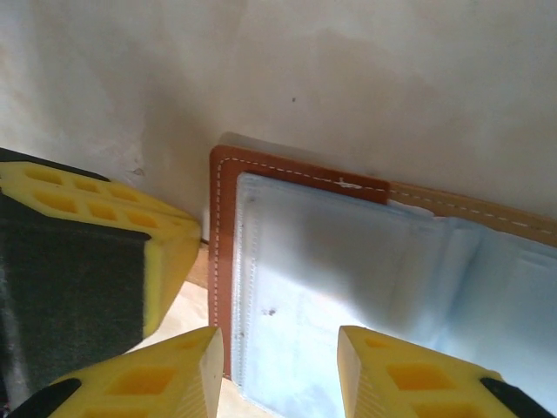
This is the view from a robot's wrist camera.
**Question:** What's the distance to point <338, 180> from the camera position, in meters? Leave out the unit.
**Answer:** 0.098

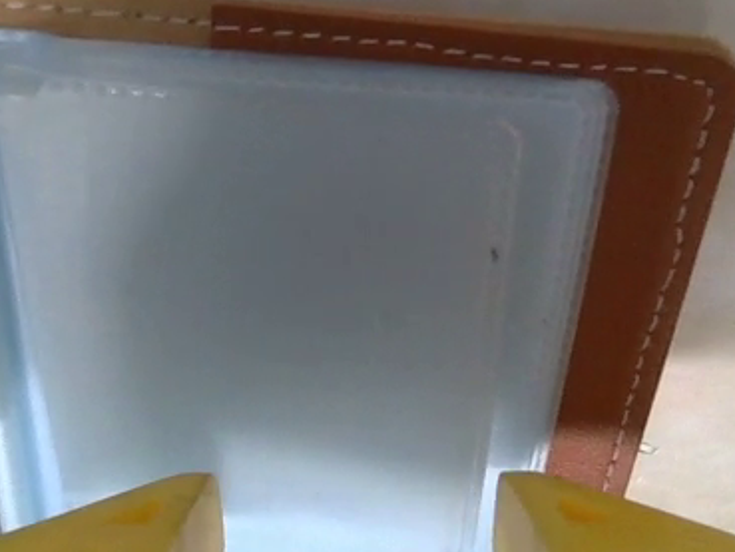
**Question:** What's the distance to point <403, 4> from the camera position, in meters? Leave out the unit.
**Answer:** 0.087

